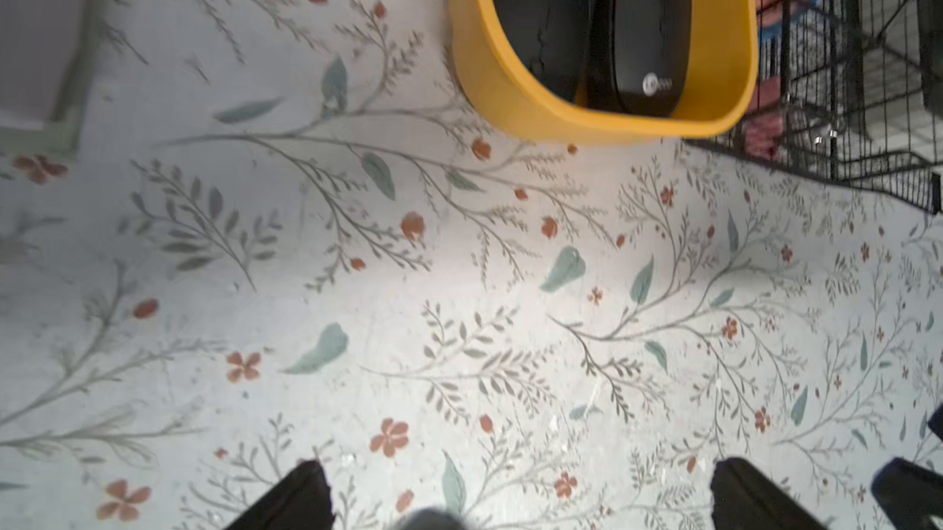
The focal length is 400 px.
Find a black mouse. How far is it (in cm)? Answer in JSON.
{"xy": [643, 8], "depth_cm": 20.3}
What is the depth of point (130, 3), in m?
0.15
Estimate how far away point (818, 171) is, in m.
0.35
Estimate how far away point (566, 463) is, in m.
0.23
